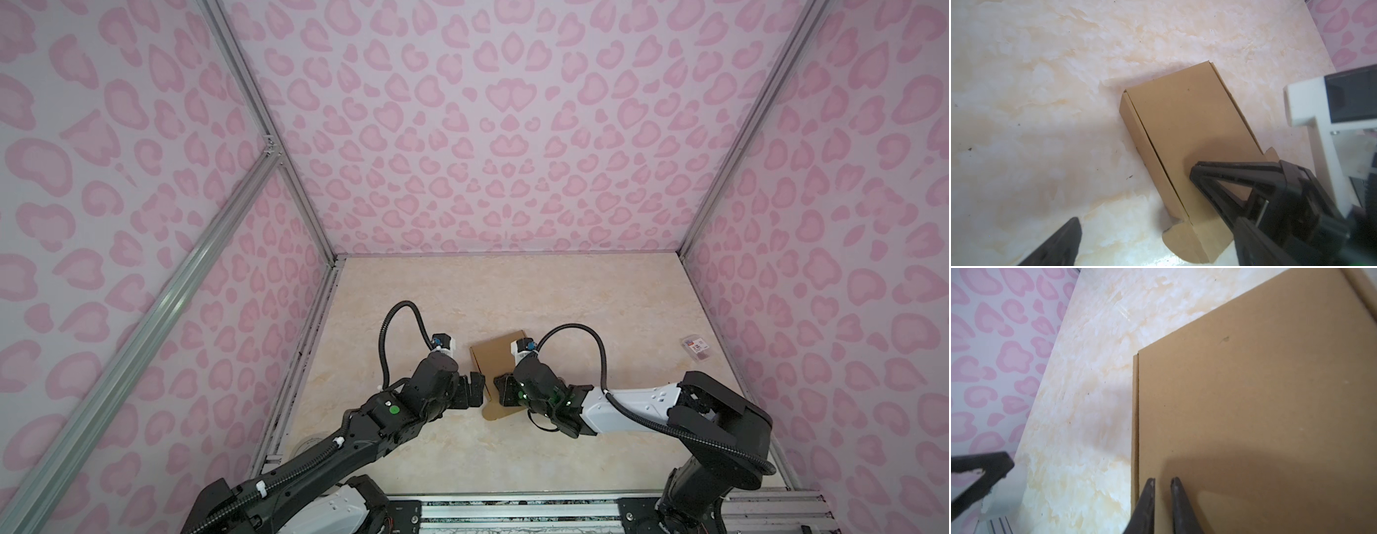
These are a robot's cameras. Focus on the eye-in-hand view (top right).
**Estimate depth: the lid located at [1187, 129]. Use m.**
0.207 m

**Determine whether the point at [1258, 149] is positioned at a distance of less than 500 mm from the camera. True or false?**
True

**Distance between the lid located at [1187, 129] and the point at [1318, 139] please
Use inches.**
4.7 in

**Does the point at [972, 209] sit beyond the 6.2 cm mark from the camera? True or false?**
True

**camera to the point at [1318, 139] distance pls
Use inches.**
4.7 in

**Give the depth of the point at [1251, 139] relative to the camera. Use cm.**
23.5 cm

